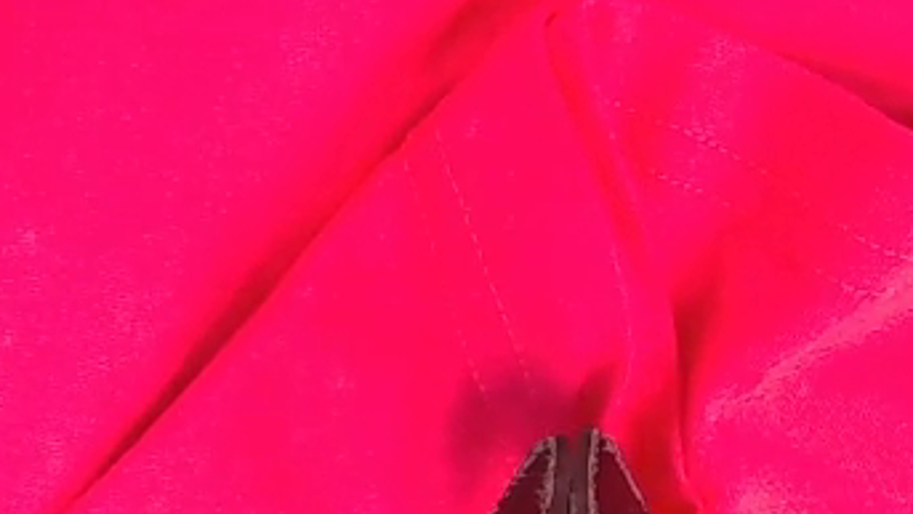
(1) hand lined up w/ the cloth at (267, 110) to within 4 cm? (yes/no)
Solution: no
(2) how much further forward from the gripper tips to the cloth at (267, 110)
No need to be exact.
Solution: The cloth at (267, 110): 3 cm.
